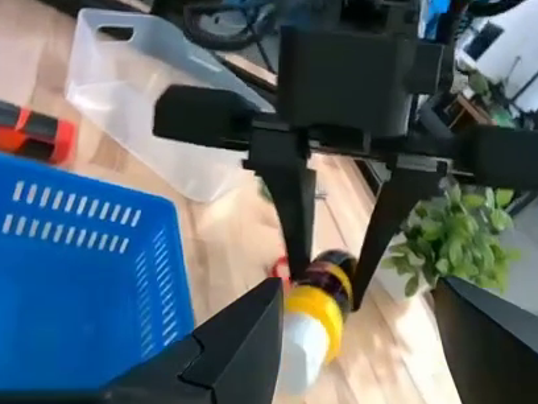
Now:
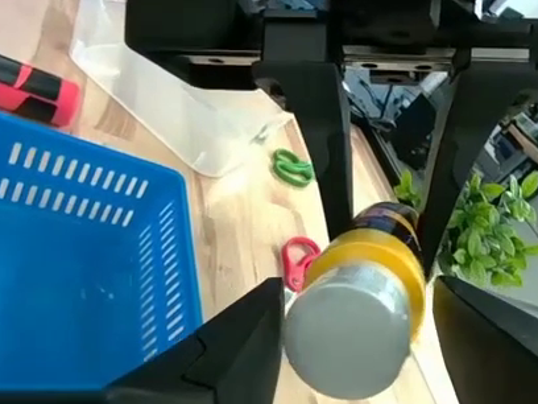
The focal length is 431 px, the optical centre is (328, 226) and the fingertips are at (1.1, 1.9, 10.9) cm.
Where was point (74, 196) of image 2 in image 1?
[73, 227]
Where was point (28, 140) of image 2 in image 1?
[30, 178]
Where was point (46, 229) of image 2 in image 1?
[49, 259]
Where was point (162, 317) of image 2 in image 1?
[159, 334]
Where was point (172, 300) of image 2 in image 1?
[167, 318]
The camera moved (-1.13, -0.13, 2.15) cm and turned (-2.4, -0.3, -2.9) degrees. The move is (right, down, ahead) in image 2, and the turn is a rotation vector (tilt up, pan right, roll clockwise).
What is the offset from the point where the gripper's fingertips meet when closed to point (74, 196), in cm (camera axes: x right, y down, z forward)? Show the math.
Same point in image 1: (73, 227)
Lens distortion: small
Corrected for the turn = (73, 227) rotated by (2.4, 0.3, 2.9) degrees = (76, 196)
Disparity in x = 76 - 74 = 2 px, too small to triangulate
Estimated depth: about 26.1 cm
Right of the camera: about -15.6 cm
Down from the camera: about -1.9 cm
Offset = (right, down, depth) - fingertips = (-15.6, -1.9, 26.1) - (1.1, 1.9, 10.9) = (-16.7, -3.8, 15.2) cm
Between the fingers? no
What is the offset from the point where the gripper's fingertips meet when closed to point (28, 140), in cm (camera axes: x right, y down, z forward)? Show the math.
Same point in image 1: (30, 178)
Lens distortion: small
Corrected for the turn = (30, 178) rotated by (2.4, 0.3, 2.9) degrees = (35, 145)
Disparity in x = 35 - 28 = 7 px, too small to triangulate
Estimated depth: about 22.8 cm
Right of the camera: about -16.1 cm
Down from the camera: about -4.6 cm
Offset = (right, down, depth) - fingertips = (-16.1, -4.6, 22.8) - (1.1, 1.9, 10.9) = (-17.2, -6.5, 11.9) cm
Between the fingers? no
